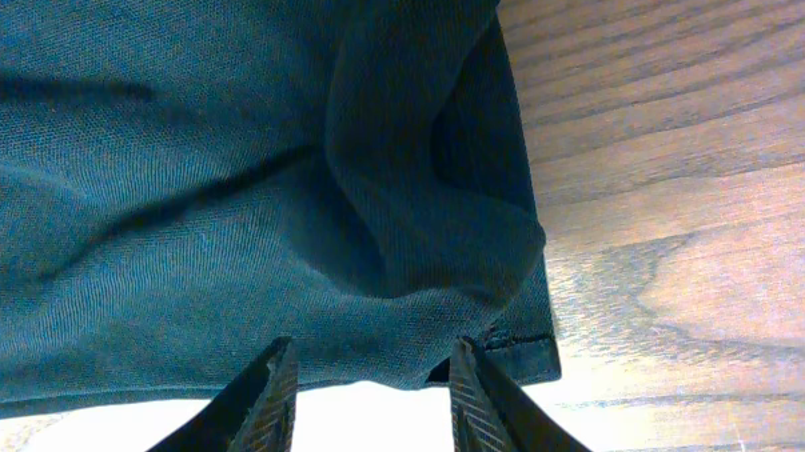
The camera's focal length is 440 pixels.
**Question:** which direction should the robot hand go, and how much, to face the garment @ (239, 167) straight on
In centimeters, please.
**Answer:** left by 3.8; up by 3.2

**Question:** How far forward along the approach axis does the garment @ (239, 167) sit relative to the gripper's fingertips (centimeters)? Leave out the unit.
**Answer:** 4.6

